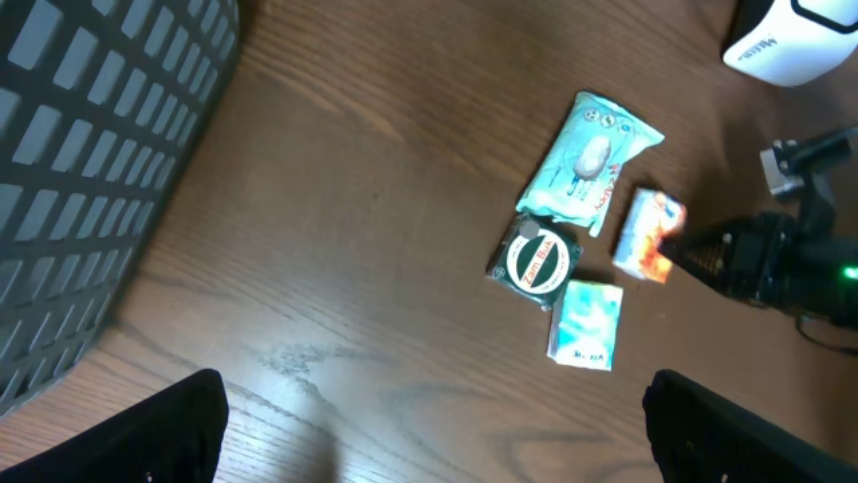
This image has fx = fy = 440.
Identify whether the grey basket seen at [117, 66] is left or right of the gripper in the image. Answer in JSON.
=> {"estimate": "left"}
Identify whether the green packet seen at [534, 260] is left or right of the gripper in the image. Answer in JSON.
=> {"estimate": "right"}
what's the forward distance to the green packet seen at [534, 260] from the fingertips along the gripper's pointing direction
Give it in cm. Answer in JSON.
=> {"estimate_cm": 26.2}
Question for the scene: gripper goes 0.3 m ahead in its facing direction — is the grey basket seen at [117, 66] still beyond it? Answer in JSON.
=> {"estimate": false}
